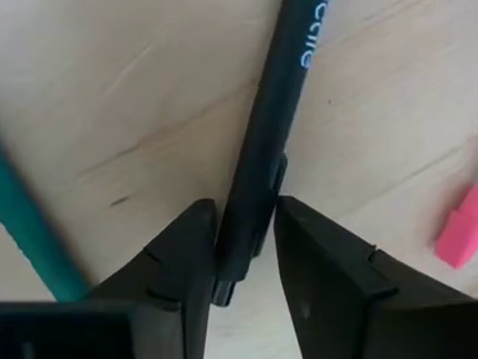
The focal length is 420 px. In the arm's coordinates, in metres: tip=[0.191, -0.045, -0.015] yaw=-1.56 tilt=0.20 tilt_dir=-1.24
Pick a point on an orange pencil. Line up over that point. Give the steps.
Orange pencil: pixel (474, 219)
Spot straight below the gripper: (239, 219)
Offset right in the picture: about 0.066 m
Offset up in the picture: about -0.003 m
Picture right, in the arm's axes = (cos(yaw), sin(yaw)) = (cos(-1.56), sin(-1.56)) = (0.011, -1.000)
Picture up, in the arm's axes = (-sin(yaw), cos(yaw)) = (1.000, 0.011)
Move = offset right * picture right + offset up * picture up = 0.066 * (0.011, -1.000) + (-0.003) * (1.000, 0.011) = (-0.002, -0.066) m
Goal = tip + move = (0.191, -0.045) + (-0.002, -0.066) = (0.189, -0.111) m
Distance to move = sqrt((-0.002)^2 + (-0.066)^2) = 0.066 m
Lined up already (within 0.02 m)? 0.066 >= 0.02, so no
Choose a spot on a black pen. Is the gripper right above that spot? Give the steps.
Black pen: pixel (262, 160)
Spot straight below the gripper: (239, 219)
Offset right in the picture: about 0.002 m
Offset up in the picture: about 0.019 m
Picture right, in the arm's axes = (cos(yaw), sin(yaw)) = (cos(-1.56), sin(-1.56)) = (0.011, -1.000)
Picture up, in the arm's axes = (-sin(yaw), cos(yaw)) = (1.000, 0.011)
Move = offset right * picture right + offset up * picture up = 0.002 * (0.011, -1.000) + 0.019 * (1.000, 0.011) = (0.019, -0.002) m
Goal = tip + move = (0.191, -0.045) + (0.019, -0.002) = (0.210, -0.047) m
Distance to move = sqrt(0.019^2 + (-0.002)^2) = 0.019 m
Lined up (within 0.02 m)? 0.019 < 0.02, so yes
